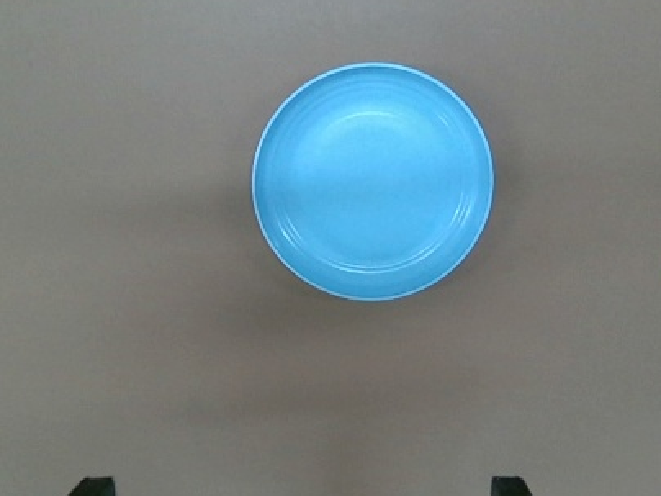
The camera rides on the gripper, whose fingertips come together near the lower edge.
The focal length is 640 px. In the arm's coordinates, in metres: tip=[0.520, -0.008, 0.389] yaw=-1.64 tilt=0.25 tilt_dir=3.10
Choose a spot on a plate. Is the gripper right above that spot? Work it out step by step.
Plate: pixel (370, 162)
Spot straight below the gripper: (328, 169)
Offset right in the image: about 0.035 m
Offset up in the image: about 0.004 m
Image right, in the arm's axes = (cos(yaw), sin(yaw)) = (cos(-1.64), sin(-1.64)) = (-0.069, -0.998)
Image up, in the arm's axes = (-sin(yaw), cos(yaw)) = (0.998, -0.069)
Move = offset right * image right + offset up * image up = 0.035 * (-0.069, -0.998) + 0.004 * (0.998, -0.069) = (0.002, -0.035) m
New position = tip + move = (0.520, -0.008) + (0.002, -0.035) = (0.522, -0.043) m
Distance to move = sqrt(0.002^2 + (-0.035)^2) = 0.035 m
Lined up (within 0.02 m)? 0.035 >= 0.02, so no
